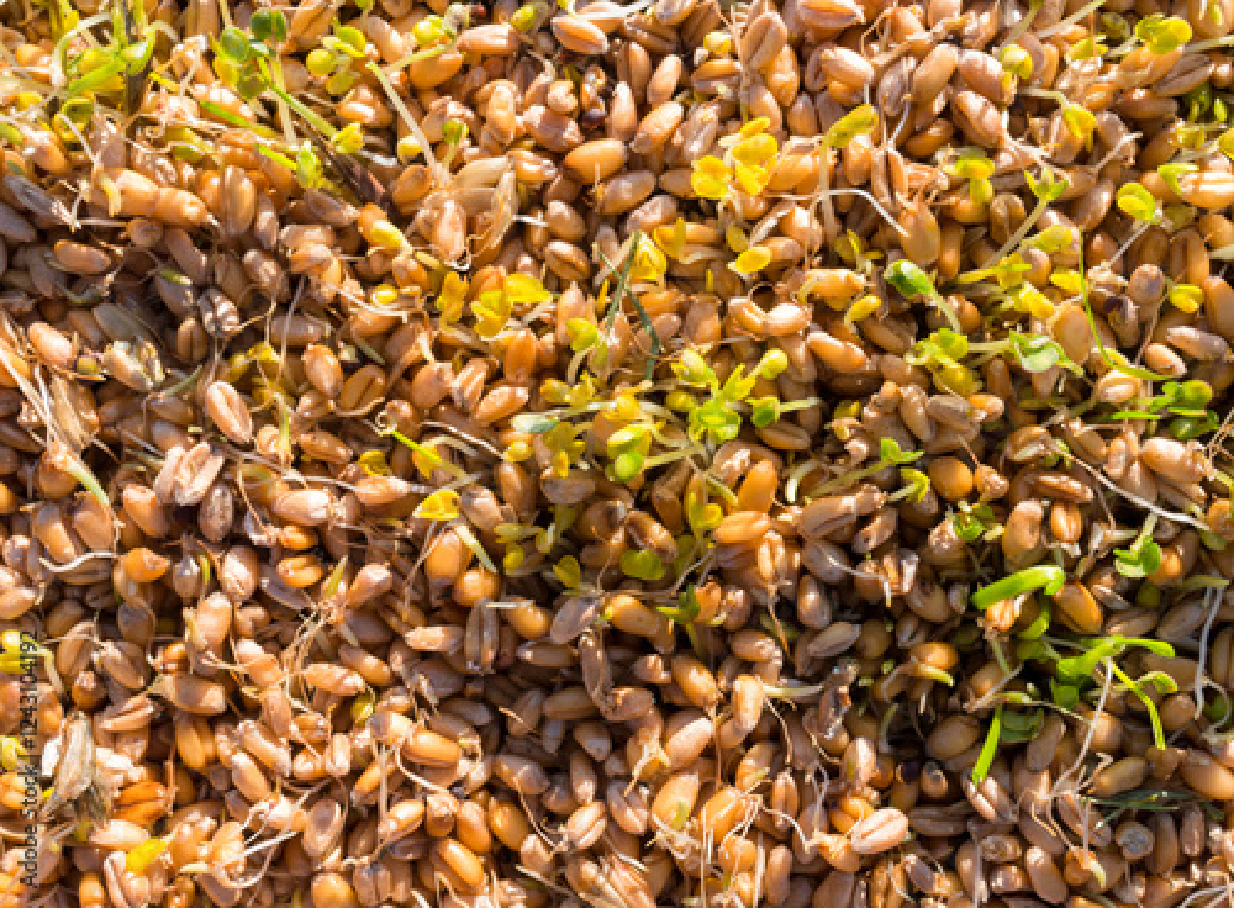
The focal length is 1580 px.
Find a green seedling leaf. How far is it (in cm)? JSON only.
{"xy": [1020, 586], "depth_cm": 16.2}
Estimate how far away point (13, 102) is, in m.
0.174
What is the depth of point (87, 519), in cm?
17.1
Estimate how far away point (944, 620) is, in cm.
17.0
